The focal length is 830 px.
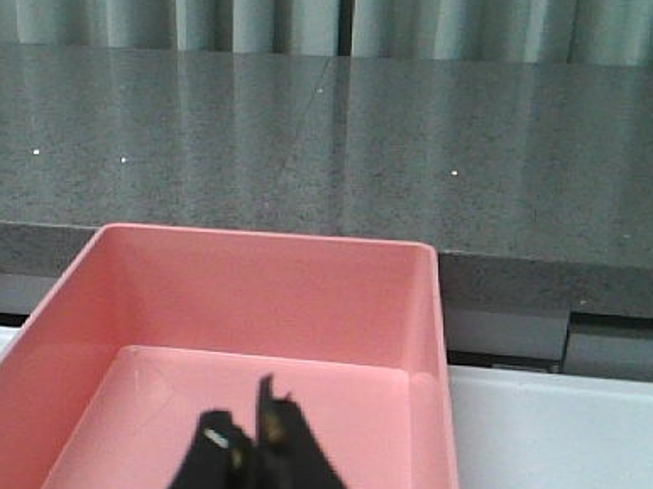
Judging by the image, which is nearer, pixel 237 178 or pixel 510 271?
pixel 510 271

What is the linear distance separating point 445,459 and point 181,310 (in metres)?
0.28

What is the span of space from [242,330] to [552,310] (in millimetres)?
222

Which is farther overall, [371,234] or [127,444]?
[371,234]

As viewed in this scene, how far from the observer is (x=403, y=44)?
3.933 feet

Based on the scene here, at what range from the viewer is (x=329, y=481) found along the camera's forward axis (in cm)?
9.2

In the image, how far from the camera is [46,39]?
1.22m

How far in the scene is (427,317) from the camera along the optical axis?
541mm

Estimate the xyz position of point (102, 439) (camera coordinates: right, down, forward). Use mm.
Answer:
(-143, 125, 523)

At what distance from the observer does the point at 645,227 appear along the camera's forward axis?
0.65 metres

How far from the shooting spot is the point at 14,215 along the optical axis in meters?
0.62

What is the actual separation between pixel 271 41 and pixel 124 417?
78.0cm

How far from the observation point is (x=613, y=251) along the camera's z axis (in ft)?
2.01

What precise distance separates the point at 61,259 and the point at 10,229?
0.145 feet

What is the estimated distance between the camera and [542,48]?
1165mm

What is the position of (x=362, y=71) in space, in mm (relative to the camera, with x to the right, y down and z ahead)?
(46, -221, 1079)

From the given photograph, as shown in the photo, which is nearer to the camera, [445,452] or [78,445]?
[445,452]
